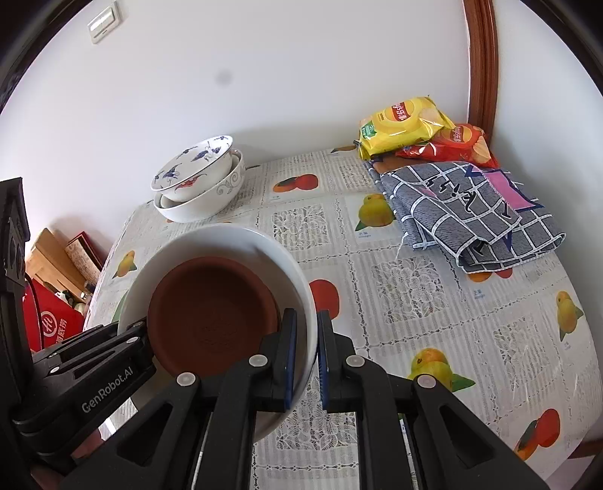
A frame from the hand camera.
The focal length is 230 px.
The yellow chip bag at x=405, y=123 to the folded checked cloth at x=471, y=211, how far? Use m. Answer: 0.194m
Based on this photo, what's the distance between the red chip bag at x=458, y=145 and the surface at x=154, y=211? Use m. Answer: 0.678m
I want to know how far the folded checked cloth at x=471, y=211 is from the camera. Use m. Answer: 0.260m
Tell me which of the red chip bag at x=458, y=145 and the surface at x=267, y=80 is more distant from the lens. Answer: the surface at x=267, y=80
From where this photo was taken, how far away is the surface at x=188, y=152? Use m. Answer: 0.426m
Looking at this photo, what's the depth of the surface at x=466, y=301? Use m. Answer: 0.220m
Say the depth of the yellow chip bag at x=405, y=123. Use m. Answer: 0.332m
